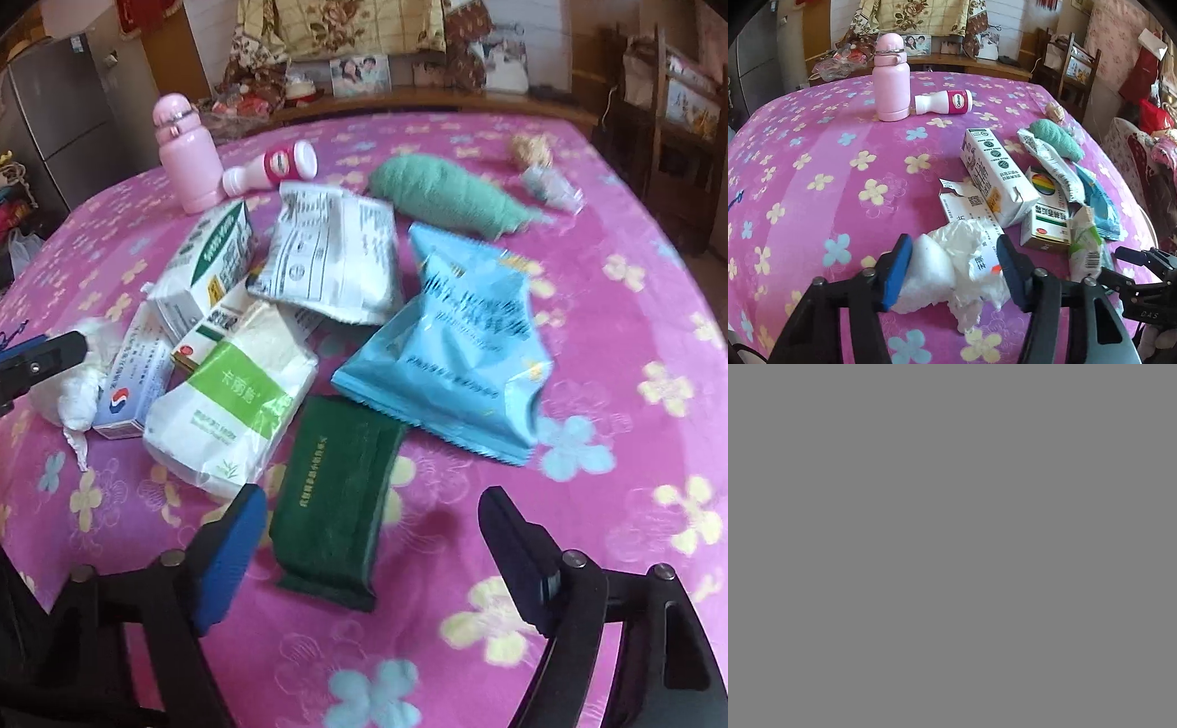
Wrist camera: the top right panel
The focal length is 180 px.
Where along the depth axis is pixel (987, 316), counting from the camera (m)?
0.120 metres
What is the distance between the camera and pixel (956, 249) (m)?
0.117 metres
I want to know how far the white wad at (950, 260) is from the camera. Use m.
0.111 metres
Estimate the distance from the camera to pixel (890, 47). Use m.
0.215 metres
Camera distance of pixel (1097, 138) (m)?
1.275 metres
How far does pixel (914, 129) lie from the point of view of this shot (m)?
0.296 metres
Please report the distance between the lens and pixel (893, 190). Use m.
0.204 metres
